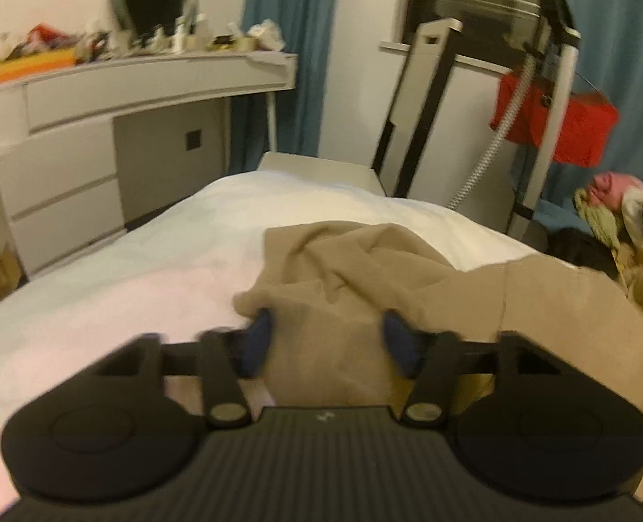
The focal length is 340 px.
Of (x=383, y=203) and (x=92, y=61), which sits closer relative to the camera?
(x=383, y=203)

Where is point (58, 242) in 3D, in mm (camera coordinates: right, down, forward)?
(-742, -38, 723)

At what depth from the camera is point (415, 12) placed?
1.16 m

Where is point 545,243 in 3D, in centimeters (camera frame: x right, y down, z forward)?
(70.4, -4.4, 87.8)

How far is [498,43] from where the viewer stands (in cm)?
104.0

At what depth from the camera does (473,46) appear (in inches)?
43.75

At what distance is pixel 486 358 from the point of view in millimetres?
80

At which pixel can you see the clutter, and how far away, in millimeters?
(97, 43), 692 millimeters

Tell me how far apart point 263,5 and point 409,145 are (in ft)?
3.93

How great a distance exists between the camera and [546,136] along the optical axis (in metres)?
0.58

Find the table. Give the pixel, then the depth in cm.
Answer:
(155,79), 79.3 cm

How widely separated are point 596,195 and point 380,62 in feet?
3.50

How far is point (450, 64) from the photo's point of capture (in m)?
0.67

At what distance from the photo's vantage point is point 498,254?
10.81 inches

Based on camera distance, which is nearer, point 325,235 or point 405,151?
point 325,235

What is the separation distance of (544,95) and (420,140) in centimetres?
34.6

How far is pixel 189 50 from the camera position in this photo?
105.1cm

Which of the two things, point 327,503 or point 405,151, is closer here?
point 327,503

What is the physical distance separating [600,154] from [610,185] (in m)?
0.20
